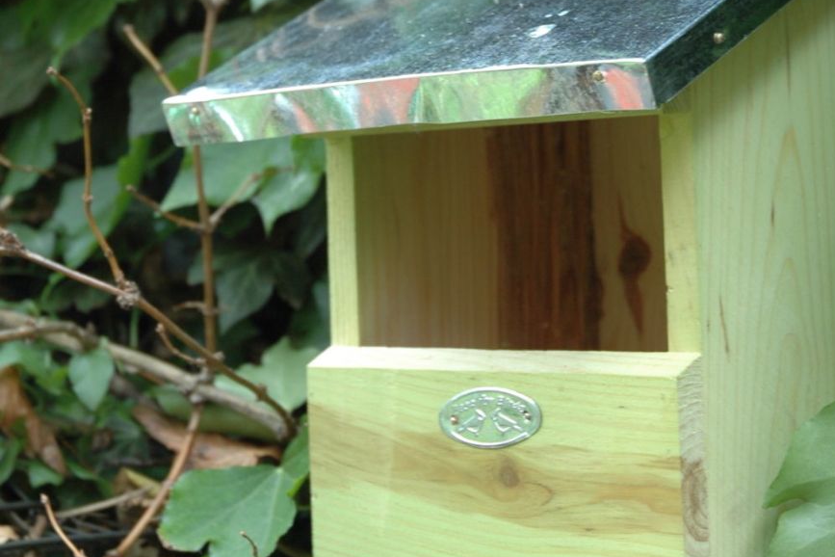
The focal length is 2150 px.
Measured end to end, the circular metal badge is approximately 3 cm.
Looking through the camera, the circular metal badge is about 66 cm away.
